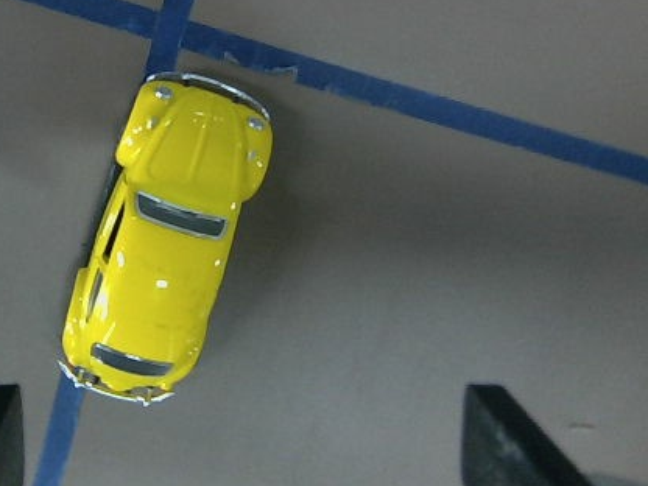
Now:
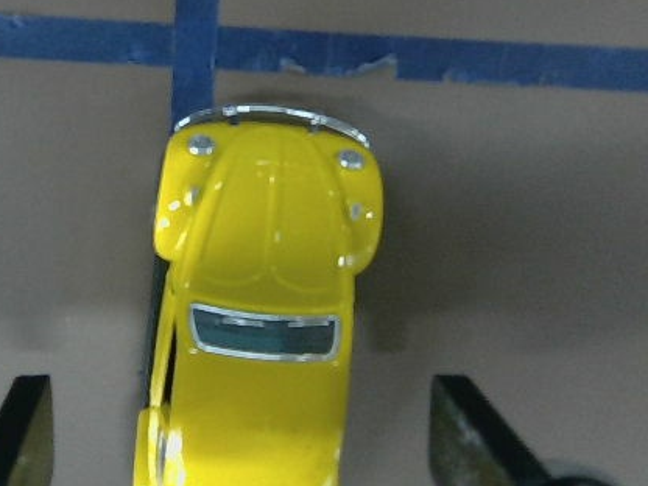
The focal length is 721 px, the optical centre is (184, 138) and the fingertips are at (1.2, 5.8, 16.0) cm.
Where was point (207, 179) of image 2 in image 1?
[162, 116]
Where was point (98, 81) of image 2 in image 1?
[101, 36]
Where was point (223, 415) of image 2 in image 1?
[144, 260]
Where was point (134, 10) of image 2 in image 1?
out of view
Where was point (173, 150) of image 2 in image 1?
[144, 92]
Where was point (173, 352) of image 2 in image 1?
[120, 219]
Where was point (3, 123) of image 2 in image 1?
[30, 51]
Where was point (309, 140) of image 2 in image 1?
[232, 106]
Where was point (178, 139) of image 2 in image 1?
[149, 86]
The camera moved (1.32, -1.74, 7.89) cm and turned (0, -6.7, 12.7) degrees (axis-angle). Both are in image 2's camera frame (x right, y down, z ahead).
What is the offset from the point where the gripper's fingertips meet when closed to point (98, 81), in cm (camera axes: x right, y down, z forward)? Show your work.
Same point in image 1: (101, 36)
Lens distortion: small
Without the rotation = (101, 36) rotated by (0, 6.7, -12.7) degrees = (165, 48)
Shift in x = 165 - 98 = 67 px
Pixels from centre = 165 - 184 = -19 px
Depth = (focal length · move right - pixels from centre · move ahead) / shift = (721 · 1.32 - (-19) · 7.89) / 67 = (951.72 - (-149.91)) / 67 = 1101.63 / 67 = 16.4 cm
Right of the camera = (x - centre x) · depth / focal length = (98 - 184) · 16.4 / 721 = -2.0 cm
Down from the camera = (y - centre y) · depth / focal length = (81 - 138) · 16.4 / 721 = -1.3 cm
Offset = (right, down, depth) - fingertips = (-2.0, -1.3, 16.4) - (1.2, 5.8, 16.0) = (-3.2, -7.1, 0.4) cm
Between the fingers? no
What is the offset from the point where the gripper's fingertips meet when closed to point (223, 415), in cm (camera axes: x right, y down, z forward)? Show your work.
Same point in image 1: (144, 260)
Lens distortion: small
Without the rotation = (144, 260) rotated by (0, 6.7, -12.7) degrees = (256, 257)
Shift in y = 257 - 415 = -158 px
Pixels from centre = 257 - 138 = 119 px
Depth = (focal length · move down - pixels from centre · move ahead) / shift = (721 · (-1.74) - 119 · 7.89) / (-158) = (-1254.54 - 938.91) / (-158) = -2193.45 / (-158) = 13.9 cm
Right of the camera = (x - centre x) · depth / focal length = (223 - 184) · 13.9 / 721 = 0.8 cm
Down from the camera = (y - centre y) · depth / focal length = (415 - 138) · 13.9 / 721 = 5.3 cm
Offset = (right, down, depth) - fingertips = (0.8, 5.3, 13.9) - (1.2, 5.8, 16.0) = (-0.4, -0.5, -2.1) cm
Between the fingers? yes
